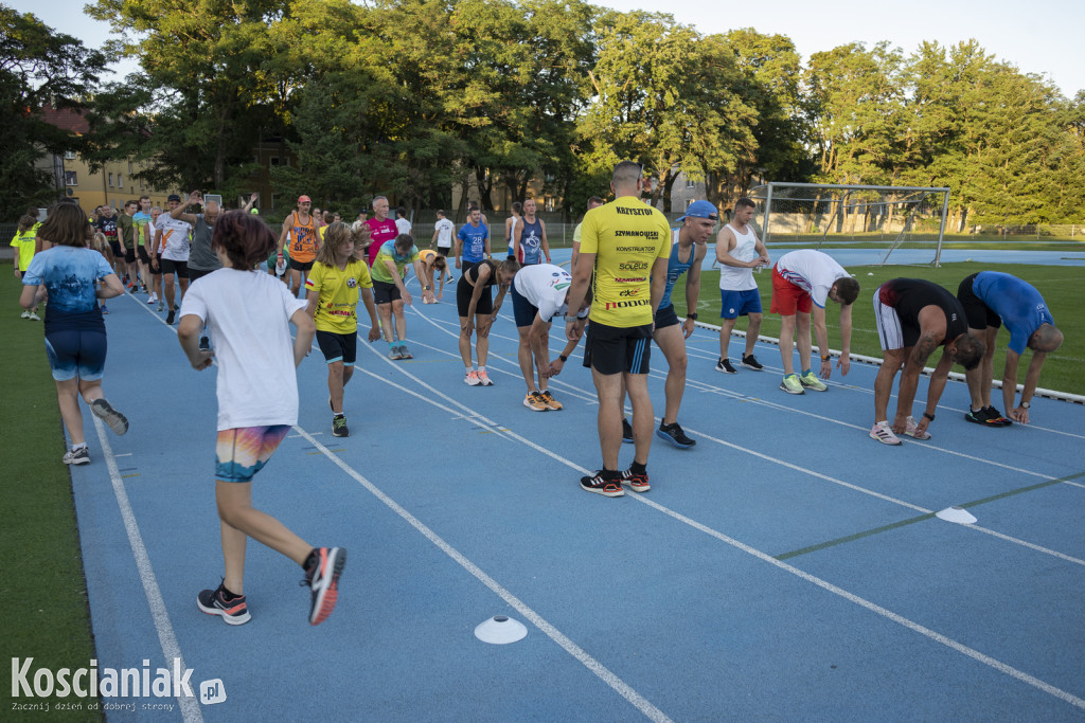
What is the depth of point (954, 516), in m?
4.89
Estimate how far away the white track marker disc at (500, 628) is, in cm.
341.4
